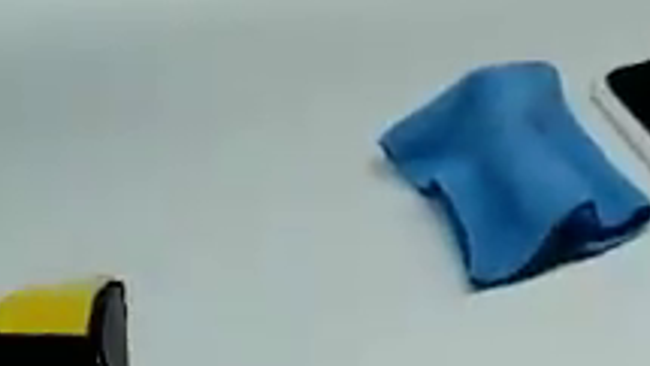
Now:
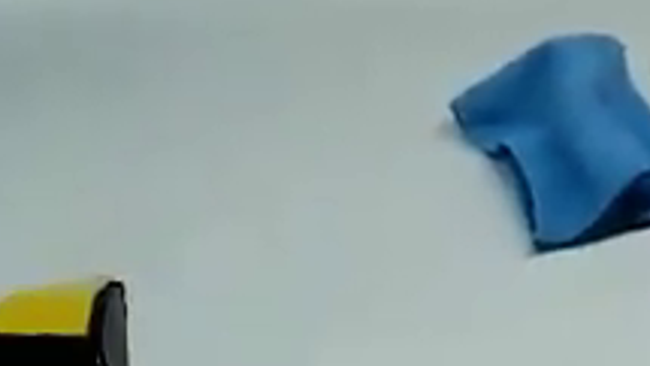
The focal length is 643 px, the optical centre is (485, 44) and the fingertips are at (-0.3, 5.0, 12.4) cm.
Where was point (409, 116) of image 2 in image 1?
[342, 152]
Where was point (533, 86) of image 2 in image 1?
[465, 116]
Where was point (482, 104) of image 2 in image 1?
[412, 137]
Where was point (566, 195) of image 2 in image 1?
[501, 230]
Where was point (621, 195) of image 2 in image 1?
[558, 227]
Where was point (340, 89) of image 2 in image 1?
[271, 127]
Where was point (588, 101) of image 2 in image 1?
[521, 130]
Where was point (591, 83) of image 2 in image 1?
[524, 111]
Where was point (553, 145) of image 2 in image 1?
[486, 178]
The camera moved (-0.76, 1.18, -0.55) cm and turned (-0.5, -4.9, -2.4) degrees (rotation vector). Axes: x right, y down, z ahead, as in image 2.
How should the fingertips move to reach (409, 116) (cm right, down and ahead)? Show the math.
Same point in image 1: (342, 152)
Lens distortion: too large to triangulate
Estimated depth ≈ 30.6 cm
Right of the camera = (x − centre x) × depth / focal length = (409 − 485) × 30.6 / 643 = -3.6 cm
Down from the camera = (y − centre y) × depth / focal length = (116 − 44) × 30.6 / 643 = 3.4 cm
From the fingertips = (right, down, depth) − fingertips = (-3.6, 3.4, 30.6) − (-0.3, 5.0, 12.4) = (-3.3, -1.6, 18.2) cm
If I closed now, would that point be between the fingertips? no
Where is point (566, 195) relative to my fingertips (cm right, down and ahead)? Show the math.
Same point in image 1: (501, 230)
Lens distortion: small
With the camera's turn undone = (501, 230) rotated by (0.5, 4.9, 2.4) degrees = (548, 227)
Parallax in y = 227 − 195 = 32 px
Pixels from centre = 227 − 44 = 183 px
Depth = (focal length × move down − pixels from centre × move ahead) / parallax = (643 × 1.18 − 183 × (-0.55)) / 32 = (758.74 − (-100.65)) / 32 = 859.39 / 32 = 26.9 cm
Right of the camera ≈ 3.5 cm
Down from the camera ≈ 6.5 cm
From the fingertips = (right, down, depth) − fingertips = (3.5, 6.5, 26.9) − (-0.3, 5.0, 12.4) = (3.8, 1.5, 14.5) cm
If I closed now, would that point be between the fingertips? no
